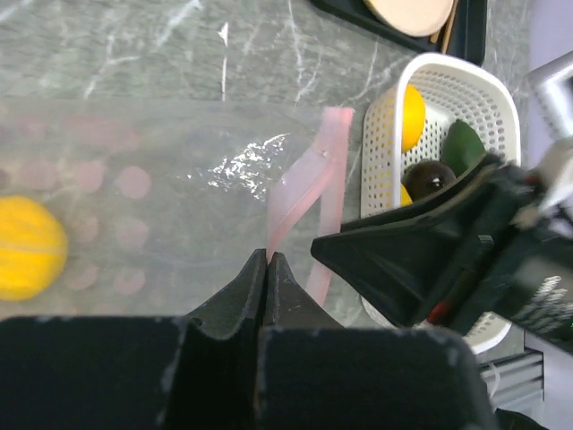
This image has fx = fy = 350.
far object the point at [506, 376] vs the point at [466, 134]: the point at [506, 376]
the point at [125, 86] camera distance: 32.3 cm
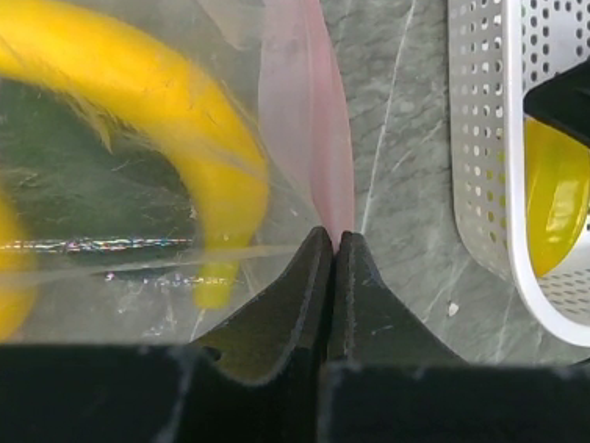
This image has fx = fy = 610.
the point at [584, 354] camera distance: 44.7 cm
